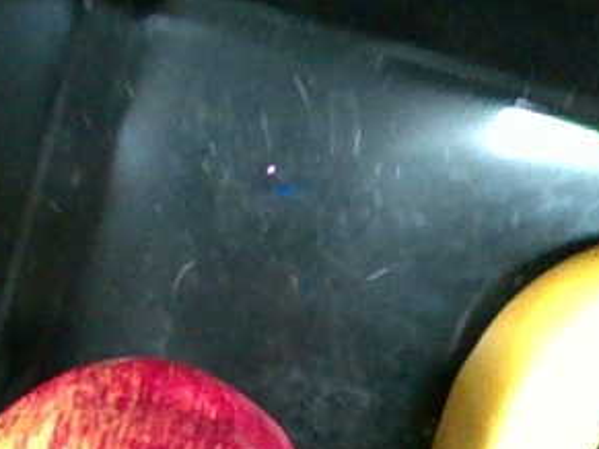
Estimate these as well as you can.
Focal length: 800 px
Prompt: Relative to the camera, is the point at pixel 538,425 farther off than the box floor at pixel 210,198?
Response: no

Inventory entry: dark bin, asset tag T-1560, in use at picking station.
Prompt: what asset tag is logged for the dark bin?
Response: Asset tag T-1560

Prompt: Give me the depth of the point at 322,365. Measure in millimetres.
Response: Estimated at 262 mm.

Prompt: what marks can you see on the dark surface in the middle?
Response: It has lots of short, pale scratches and scuffs.

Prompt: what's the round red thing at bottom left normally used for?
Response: It looks like an apple, which is normally eaten as food.

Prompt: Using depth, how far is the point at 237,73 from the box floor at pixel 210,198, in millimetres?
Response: They're about 40 mm apart.

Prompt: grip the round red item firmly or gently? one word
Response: Gently

